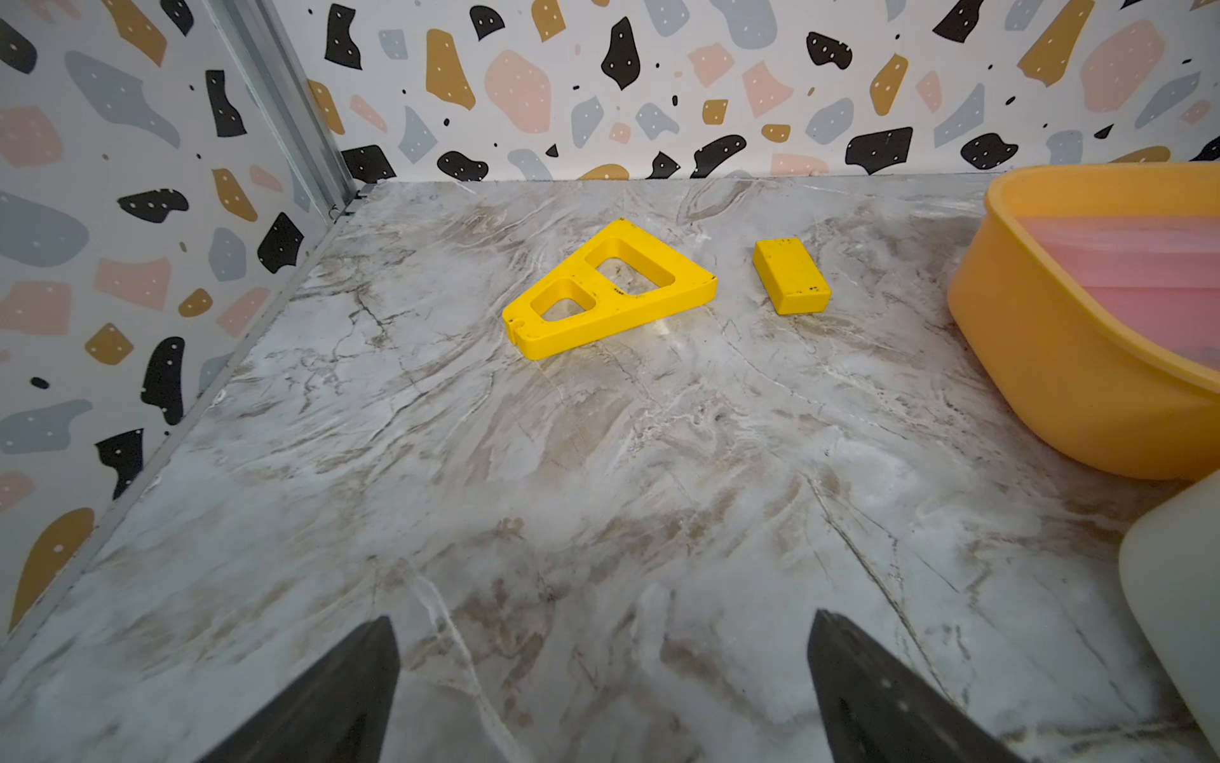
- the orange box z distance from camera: 19.3 cm
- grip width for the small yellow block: 3.5 cm
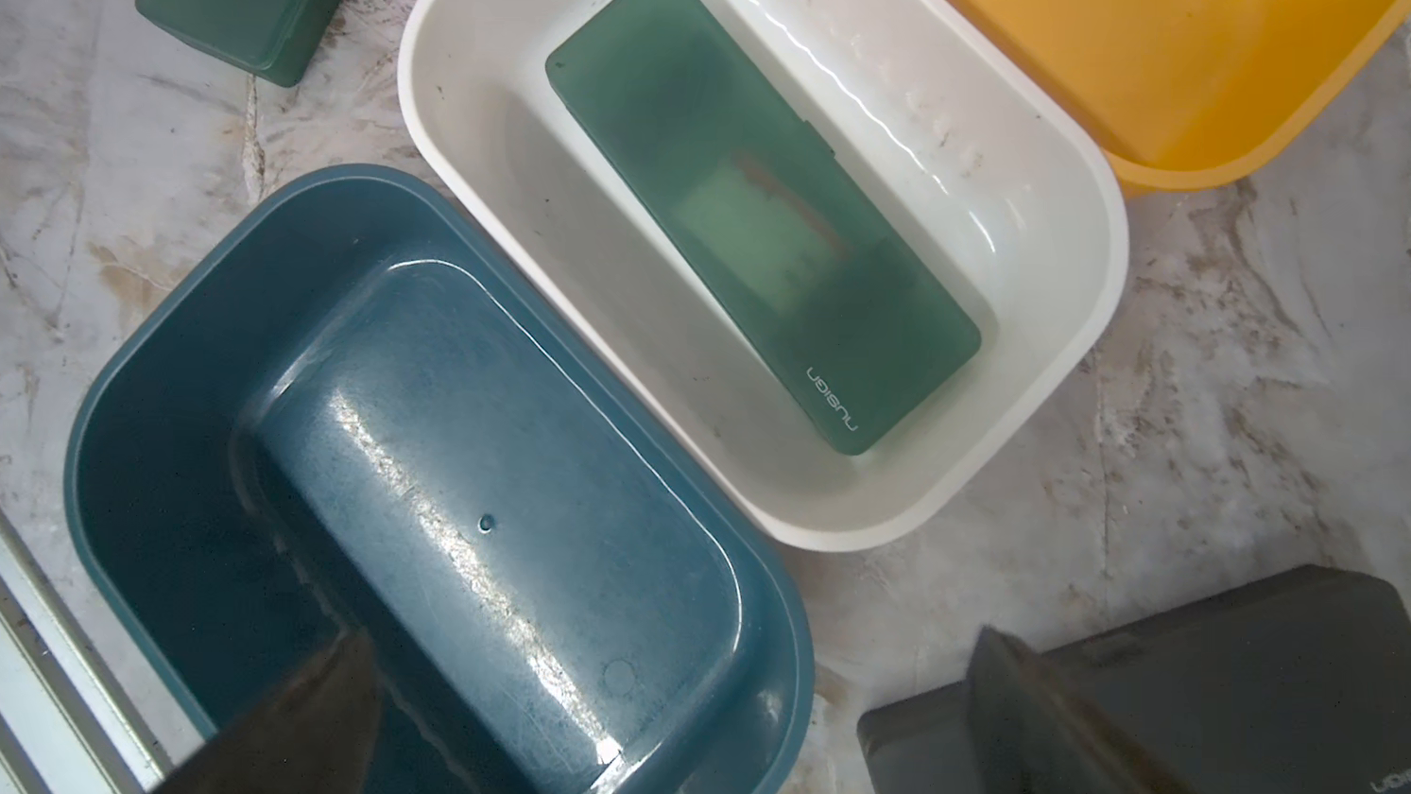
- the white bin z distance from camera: 22.9 cm
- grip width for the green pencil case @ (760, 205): 7.1 cm
